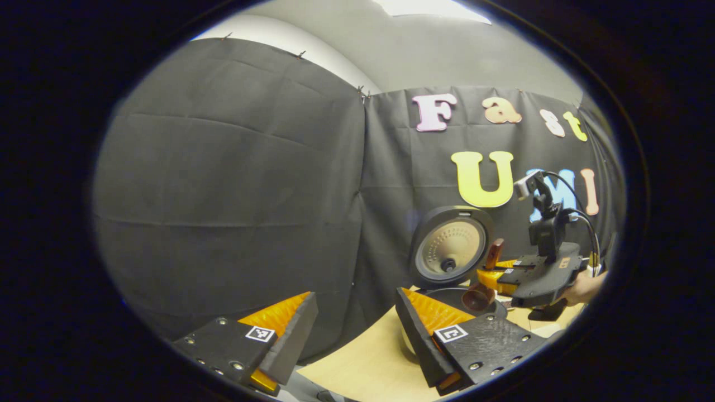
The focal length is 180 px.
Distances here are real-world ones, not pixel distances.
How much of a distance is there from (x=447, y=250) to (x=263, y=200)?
0.65 metres

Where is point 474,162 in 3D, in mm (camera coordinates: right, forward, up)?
(622, 782, 244)

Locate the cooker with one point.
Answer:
[466,298]

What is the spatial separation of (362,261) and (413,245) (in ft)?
2.16

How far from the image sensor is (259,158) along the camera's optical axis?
23.23 inches

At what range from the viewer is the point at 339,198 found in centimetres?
93.7

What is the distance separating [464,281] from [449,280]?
0.06 meters

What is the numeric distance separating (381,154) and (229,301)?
3.795 feet

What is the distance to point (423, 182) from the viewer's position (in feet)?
3.02

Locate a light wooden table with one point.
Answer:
[368, 363]

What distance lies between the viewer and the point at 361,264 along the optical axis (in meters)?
1.02

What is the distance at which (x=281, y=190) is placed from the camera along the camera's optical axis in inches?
26.46

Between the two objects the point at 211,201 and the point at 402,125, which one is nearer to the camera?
the point at 211,201

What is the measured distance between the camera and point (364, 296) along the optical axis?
101.9 cm

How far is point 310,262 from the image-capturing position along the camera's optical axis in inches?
29.96

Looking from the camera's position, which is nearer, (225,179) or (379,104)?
(225,179)

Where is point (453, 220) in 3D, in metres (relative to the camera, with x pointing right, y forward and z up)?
(0.239, 0.396, -0.051)

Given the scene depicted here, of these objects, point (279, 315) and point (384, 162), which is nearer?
point (279, 315)

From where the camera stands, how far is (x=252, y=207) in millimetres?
569
